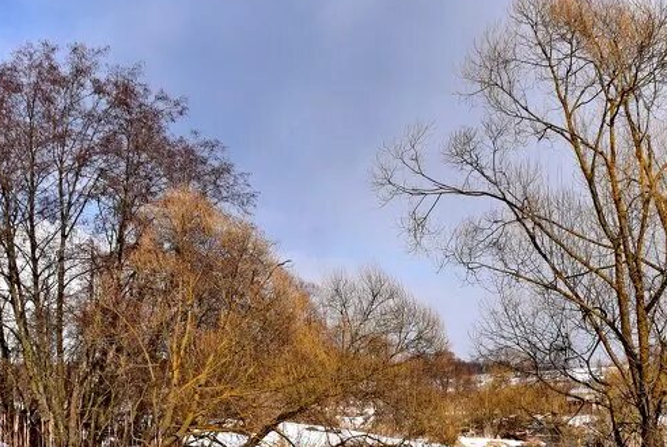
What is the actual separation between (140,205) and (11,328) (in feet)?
14.2

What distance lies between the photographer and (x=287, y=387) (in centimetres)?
2022

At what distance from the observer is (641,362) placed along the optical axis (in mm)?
14038

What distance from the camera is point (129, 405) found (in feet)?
65.0

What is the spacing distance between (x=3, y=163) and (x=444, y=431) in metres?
14.2

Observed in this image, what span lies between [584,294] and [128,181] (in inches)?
475

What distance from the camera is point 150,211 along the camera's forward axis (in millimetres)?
20882

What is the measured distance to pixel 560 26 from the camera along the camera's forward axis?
14.9 meters

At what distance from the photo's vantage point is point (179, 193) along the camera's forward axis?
20.2 m

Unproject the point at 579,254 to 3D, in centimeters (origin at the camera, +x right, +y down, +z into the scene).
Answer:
(402, 54, 1500)

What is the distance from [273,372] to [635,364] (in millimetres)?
8984

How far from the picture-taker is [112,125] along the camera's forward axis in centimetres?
2246

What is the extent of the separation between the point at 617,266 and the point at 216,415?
9.98 m

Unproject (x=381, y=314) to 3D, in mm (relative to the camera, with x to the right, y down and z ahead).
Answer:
(2584, 5061, 49779)

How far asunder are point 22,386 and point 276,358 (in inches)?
236

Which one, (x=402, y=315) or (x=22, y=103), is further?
(x=402, y=315)

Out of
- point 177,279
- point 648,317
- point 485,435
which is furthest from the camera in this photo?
point 485,435

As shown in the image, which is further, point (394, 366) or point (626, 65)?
point (394, 366)

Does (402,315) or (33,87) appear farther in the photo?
(402,315)

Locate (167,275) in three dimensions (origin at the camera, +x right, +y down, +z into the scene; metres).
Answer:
(-3.58, 1.13, 19.50)

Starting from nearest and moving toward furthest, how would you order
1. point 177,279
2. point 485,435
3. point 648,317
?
point 648,317
point 177,279
point 485,435

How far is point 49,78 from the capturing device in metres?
21.7

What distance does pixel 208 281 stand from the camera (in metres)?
19.7
